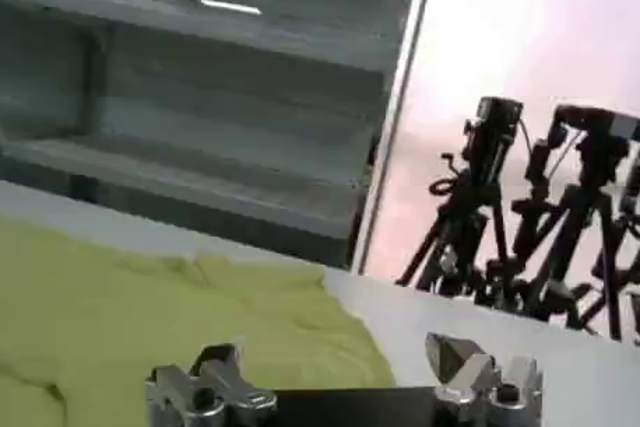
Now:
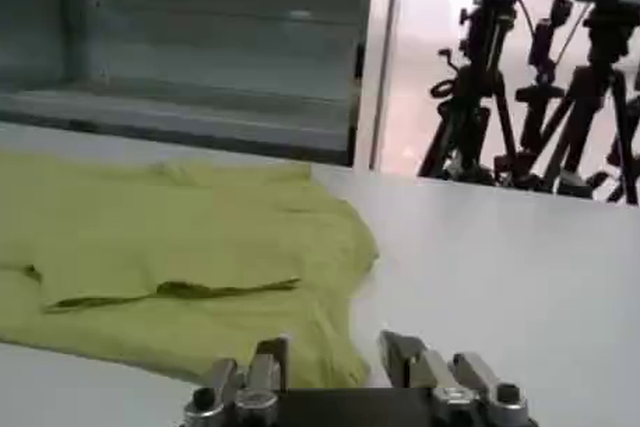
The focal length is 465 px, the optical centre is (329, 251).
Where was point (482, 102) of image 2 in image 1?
[481, 210]
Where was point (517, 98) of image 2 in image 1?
[513, 209]
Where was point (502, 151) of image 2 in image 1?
[494, 255]
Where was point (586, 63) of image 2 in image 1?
[576, 183]
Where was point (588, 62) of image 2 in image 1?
[579, 182]
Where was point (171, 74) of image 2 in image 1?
[180, 139]
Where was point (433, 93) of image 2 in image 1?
[432, 190]
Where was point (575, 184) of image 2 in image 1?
[560, 291]
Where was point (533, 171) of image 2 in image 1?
[522, 277]
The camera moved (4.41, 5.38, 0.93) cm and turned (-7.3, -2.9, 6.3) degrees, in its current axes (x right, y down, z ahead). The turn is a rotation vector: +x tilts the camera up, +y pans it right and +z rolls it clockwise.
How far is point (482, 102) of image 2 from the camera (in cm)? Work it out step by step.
Match in image 1: (481, 210)
Lens distortion: small
Corrected for the turn = (481, 210) rotated by (7.3, 2.9, -6.3) degrees = (502, 129)
Shift in y = 129 - 102 = 27 px
Pixels from centre = 129 - 251 = -122 px
Depth = (focal length * move down - pixels from centre * move ahead) / shift = (465 * 5.38 - (-122) * 0.93) / 27 = (2501.7 - (-113.46)) / 27 = 2615.16 / 27 = 96.9 cm
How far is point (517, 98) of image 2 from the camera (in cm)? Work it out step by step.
Match in image 1: (513, 209)
Lens distortion: small
Corrected for the turn = (513, 209) rotated by (7.3, 2.9, -6.3) degrees = (536, 124)
Shift in y = 124 - 98 = 26 px
Pixels from centre = 124 - 251 = -127 px
Depth = (focal length * move down - pixels from centre * move ahead) / shift = (465 * 5.38 - (-127) * 0.93) / 26 = (2501.7 - (-118.11)) / 26 = 2619.81 / 26 = 100.8 cm
